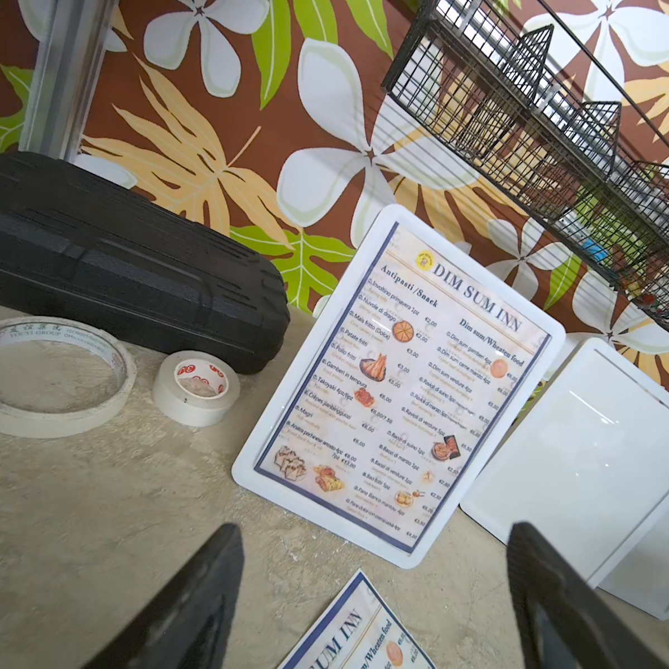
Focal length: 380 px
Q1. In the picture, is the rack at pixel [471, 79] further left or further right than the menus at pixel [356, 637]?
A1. right

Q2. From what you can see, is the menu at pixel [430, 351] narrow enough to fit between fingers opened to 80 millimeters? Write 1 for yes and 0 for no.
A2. 0

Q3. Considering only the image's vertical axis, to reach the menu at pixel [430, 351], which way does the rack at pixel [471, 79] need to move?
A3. down

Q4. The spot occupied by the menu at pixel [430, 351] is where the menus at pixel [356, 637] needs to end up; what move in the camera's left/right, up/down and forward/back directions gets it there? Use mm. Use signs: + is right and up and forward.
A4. (52, 172, 32)

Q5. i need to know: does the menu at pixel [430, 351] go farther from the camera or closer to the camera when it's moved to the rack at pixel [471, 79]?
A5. farther

